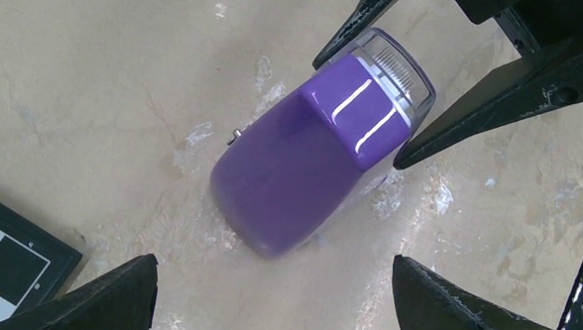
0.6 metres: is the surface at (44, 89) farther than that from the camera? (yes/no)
no
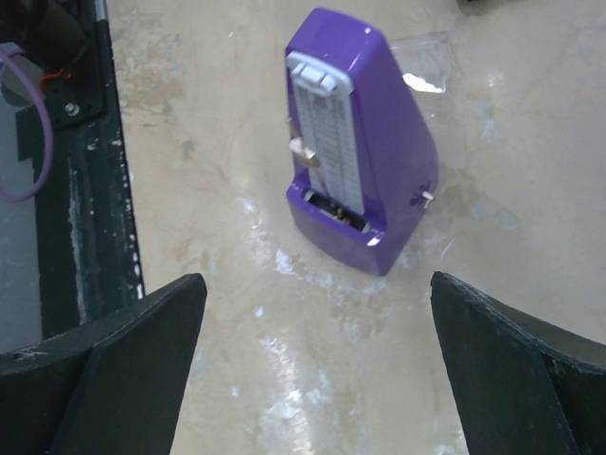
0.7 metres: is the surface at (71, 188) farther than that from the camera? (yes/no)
no
